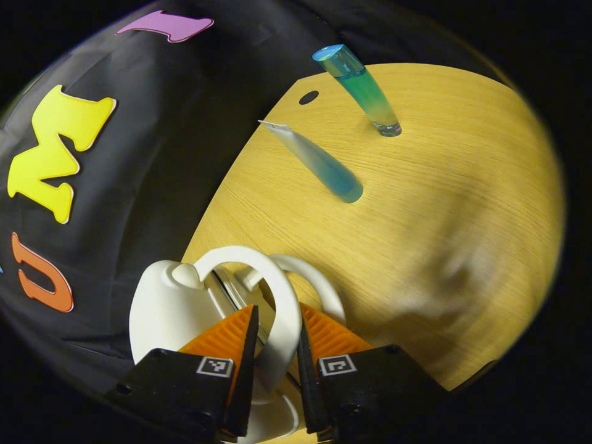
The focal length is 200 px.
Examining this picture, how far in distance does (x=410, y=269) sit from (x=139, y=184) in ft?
1.55

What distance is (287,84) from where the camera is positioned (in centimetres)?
39.7

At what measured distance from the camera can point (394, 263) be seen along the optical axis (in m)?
0.15

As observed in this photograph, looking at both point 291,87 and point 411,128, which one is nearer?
point 411,128

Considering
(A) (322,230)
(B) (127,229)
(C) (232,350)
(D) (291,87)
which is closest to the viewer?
(C) (232,350)

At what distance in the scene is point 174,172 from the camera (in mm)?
347

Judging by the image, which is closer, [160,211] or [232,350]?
[232,350]

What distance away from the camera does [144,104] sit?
9.12 inches

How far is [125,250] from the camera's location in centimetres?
33.3

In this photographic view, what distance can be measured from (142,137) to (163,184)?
0.430 ft

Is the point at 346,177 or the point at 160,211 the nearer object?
the point at 346,177

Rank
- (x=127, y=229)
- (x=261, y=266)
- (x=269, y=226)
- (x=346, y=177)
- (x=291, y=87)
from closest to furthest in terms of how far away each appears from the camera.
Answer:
(x=261, y=266) < (x=346, y=177) < (x=269, y=226) < (x=127, y=229) < (x=291, y=87)

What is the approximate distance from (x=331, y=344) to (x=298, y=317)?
28mm

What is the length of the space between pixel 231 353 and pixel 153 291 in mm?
98

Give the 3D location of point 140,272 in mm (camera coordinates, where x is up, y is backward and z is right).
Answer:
(-151, -378, -404)

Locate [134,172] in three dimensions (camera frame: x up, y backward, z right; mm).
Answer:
(119, -289, -331)

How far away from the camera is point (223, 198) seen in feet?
1.28

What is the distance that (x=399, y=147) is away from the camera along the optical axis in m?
0.17

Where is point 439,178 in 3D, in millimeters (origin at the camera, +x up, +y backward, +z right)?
(45, -138, 131)

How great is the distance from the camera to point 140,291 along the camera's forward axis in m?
0.13

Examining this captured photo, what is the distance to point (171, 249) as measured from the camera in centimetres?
41.5

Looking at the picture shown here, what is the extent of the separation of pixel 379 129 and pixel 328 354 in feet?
0.76

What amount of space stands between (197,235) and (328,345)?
1.390 ft
